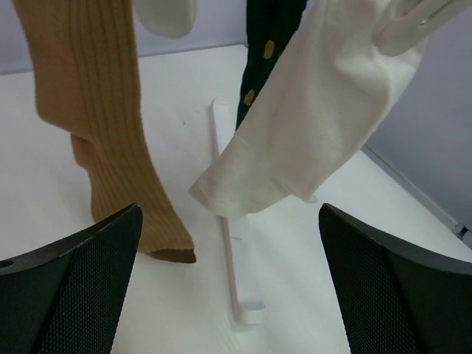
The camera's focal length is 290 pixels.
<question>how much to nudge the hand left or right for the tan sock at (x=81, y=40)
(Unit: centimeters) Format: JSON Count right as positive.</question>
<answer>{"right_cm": -7.1}</answer>
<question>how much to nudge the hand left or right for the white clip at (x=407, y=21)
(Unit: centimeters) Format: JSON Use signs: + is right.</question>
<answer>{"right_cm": 8.2}</answer>
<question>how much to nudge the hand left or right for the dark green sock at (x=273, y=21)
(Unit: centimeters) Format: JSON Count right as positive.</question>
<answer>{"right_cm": 3.3}</answer>
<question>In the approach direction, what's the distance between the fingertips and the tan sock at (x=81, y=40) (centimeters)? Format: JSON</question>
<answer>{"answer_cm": 5.9}</answer>
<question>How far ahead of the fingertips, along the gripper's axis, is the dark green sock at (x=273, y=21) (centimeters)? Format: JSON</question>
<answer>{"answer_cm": 15.6}</answer>
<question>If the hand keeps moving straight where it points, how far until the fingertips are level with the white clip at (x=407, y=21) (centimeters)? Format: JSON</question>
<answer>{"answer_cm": 5.7}</answer>
